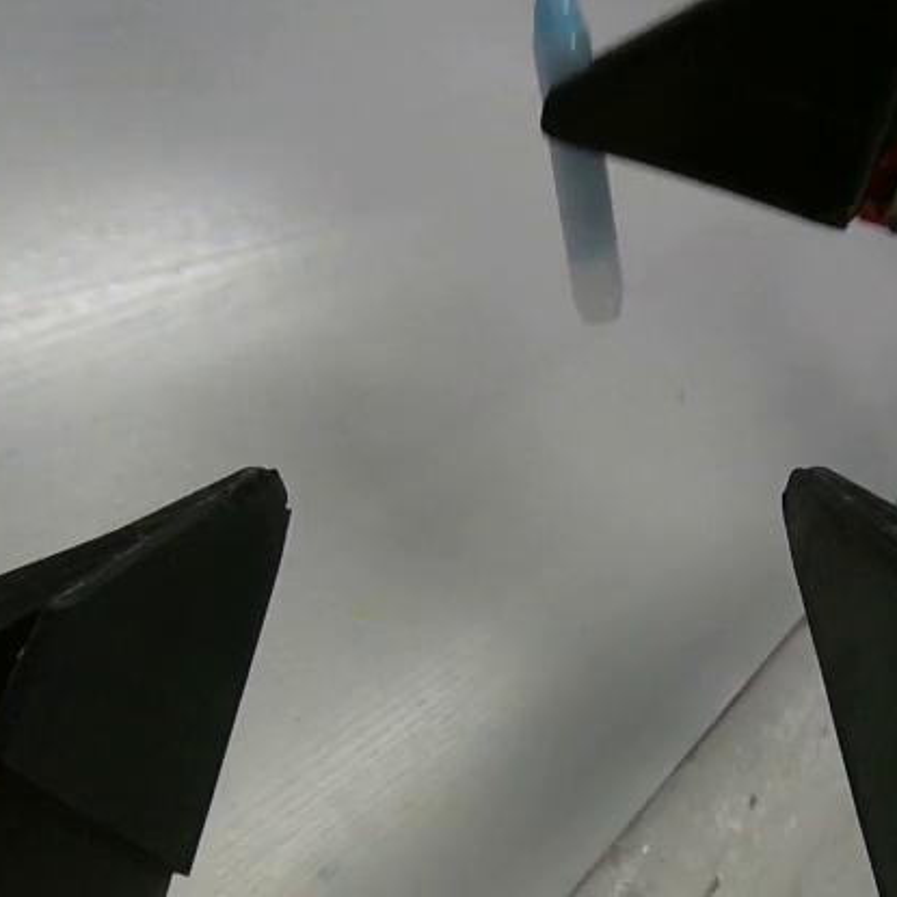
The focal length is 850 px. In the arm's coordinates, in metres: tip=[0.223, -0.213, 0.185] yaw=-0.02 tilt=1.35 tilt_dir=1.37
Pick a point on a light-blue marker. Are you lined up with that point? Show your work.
Light-blue marker: at (563, 44)
Where the gripper would land if it went straight down: (218, 606)
Offset right in the picture ≈ 0.014 m
Offset up in the picture ≈ 0.115 m
Picture right, in the arm's axes = (cos(yaw), sin(yaw)) = (cos(-0.02), sin(-0.02)) = (1.000, -0.020)
Picture up, in the arm's axes = (-sin(yaw), cos(yaw)) = (0.020, 1.000)
Move = offset right × picture right + offset up × picture up = 0.014 × (1.000, -0.020) + 0.115 × (0.020, 1.000) = (0.016, 0.115) m
Target = tip + move = (0.223, -0.213) + (0.016, 0.115) = (0.239, -0.098) m
Distance to move = √(0.016² + 0.115²) = 0.116 m
Lined up (within 0.02 m)? 0.116 ≥ 0.02, so no
